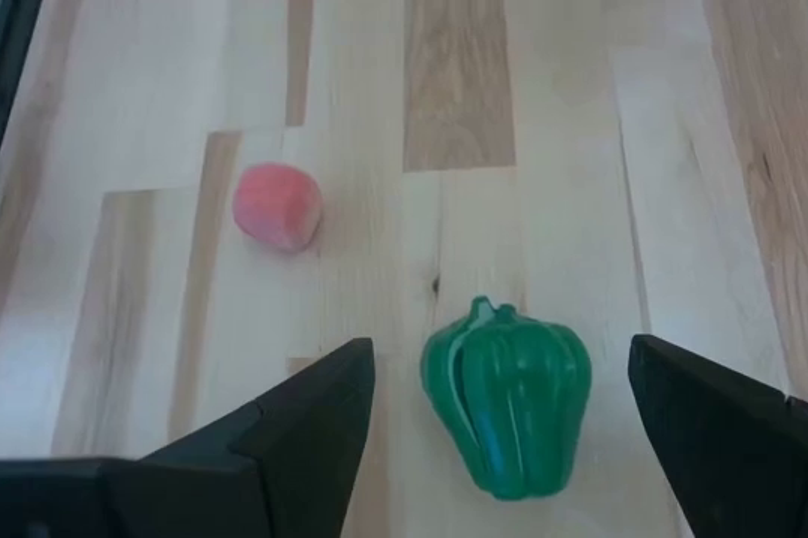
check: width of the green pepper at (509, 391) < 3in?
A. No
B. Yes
B. Yes
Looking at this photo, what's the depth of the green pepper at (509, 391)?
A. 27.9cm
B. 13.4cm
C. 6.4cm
B. 13.4cm
